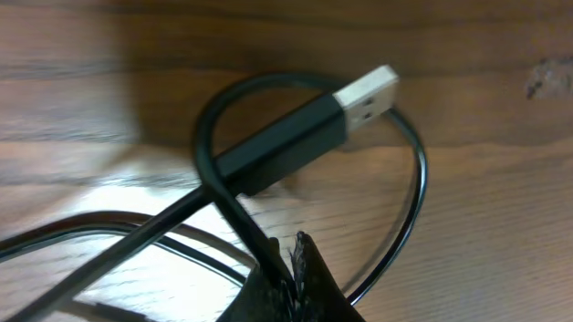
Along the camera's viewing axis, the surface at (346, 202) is 12.4 centimetres out.
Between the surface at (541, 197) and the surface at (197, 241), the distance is 17.3 centimetres.
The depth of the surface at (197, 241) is 11.1 centimetres.
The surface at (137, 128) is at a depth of 9.1 centimetres.
